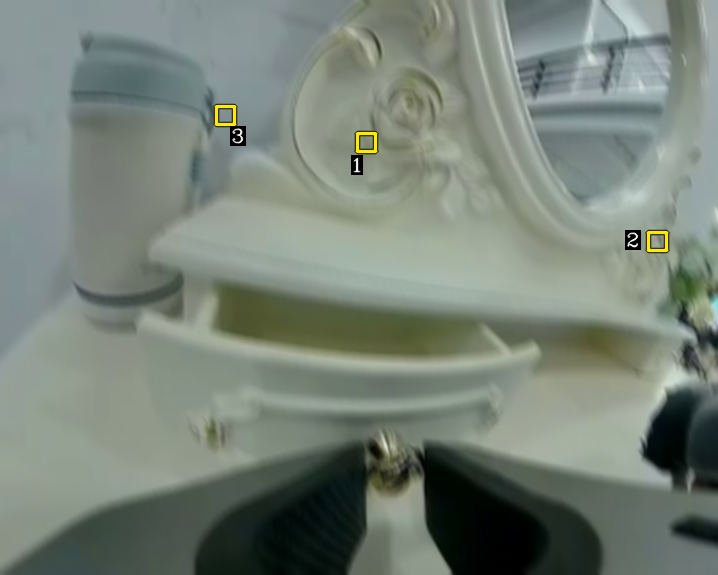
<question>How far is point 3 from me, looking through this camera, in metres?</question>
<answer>about 0.232m</answer>
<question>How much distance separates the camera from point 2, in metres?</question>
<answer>about 0.359m</answer>
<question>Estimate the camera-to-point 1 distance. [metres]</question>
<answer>about 0.217m</answer>
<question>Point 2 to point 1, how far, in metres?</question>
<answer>about 0.537m</answer>
